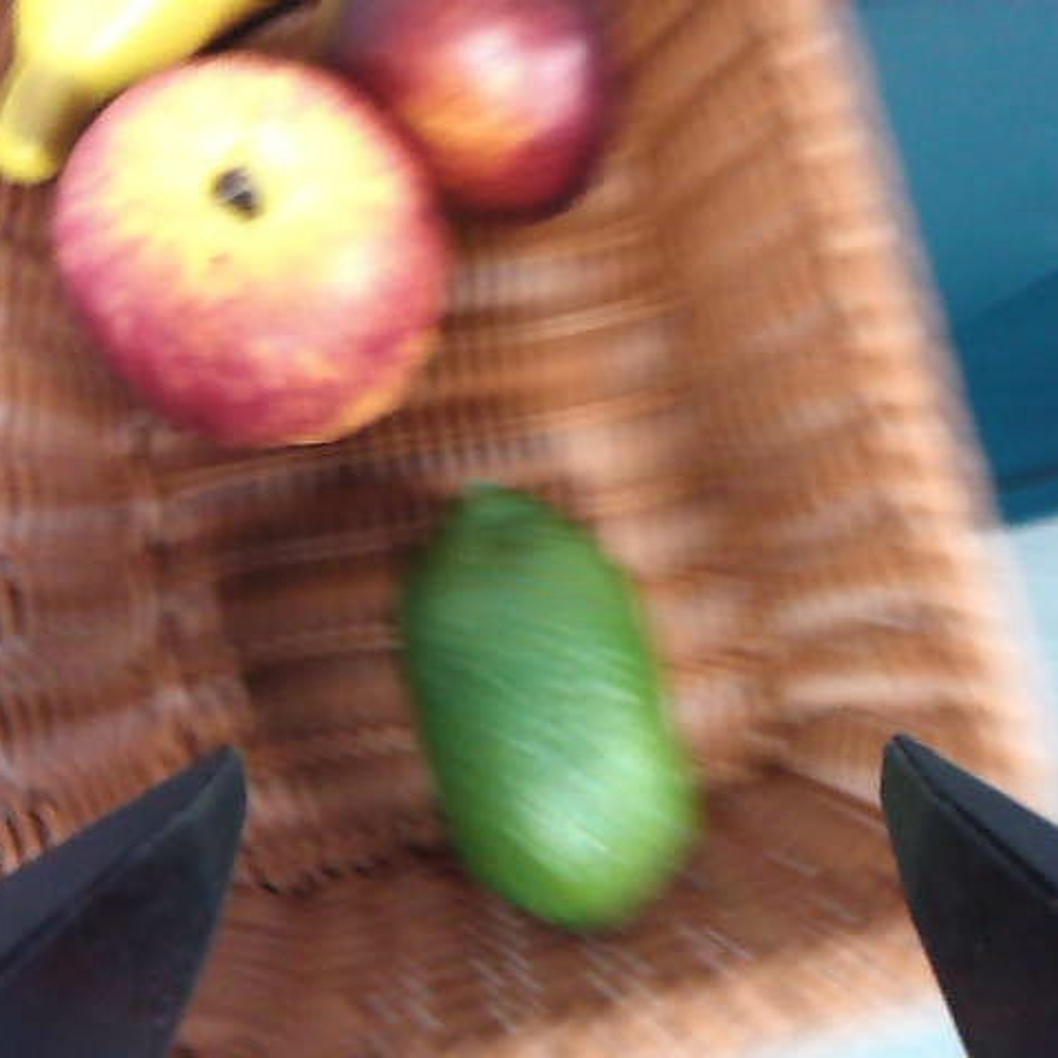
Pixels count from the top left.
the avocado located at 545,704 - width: 48 millimeters
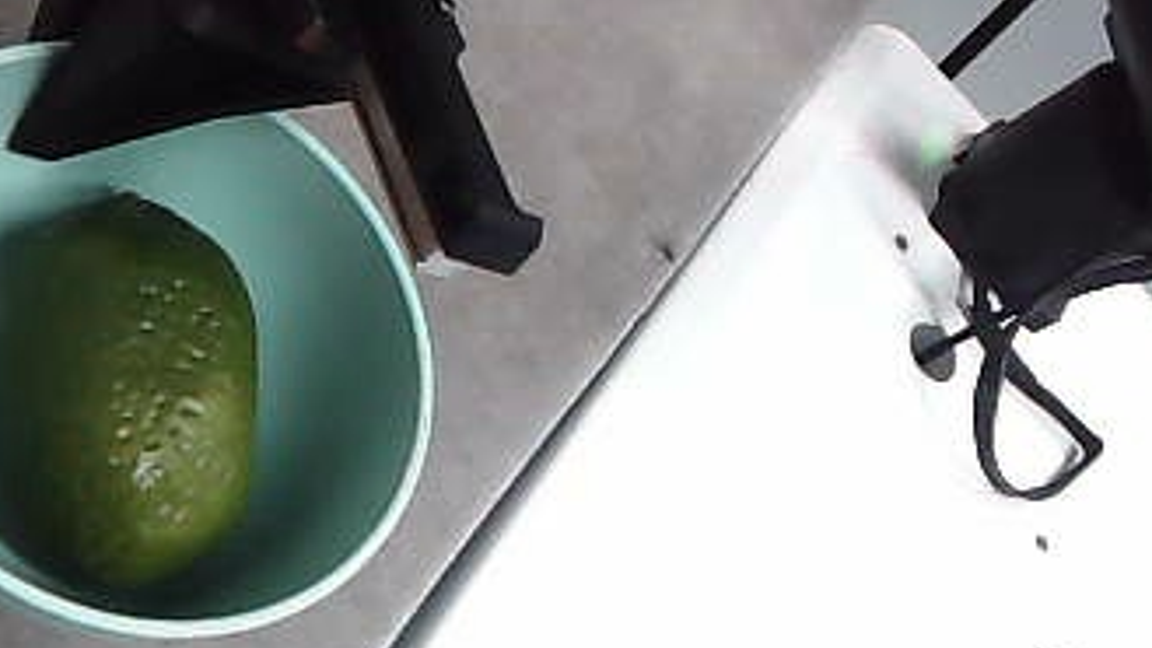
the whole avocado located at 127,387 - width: 46 millimeters
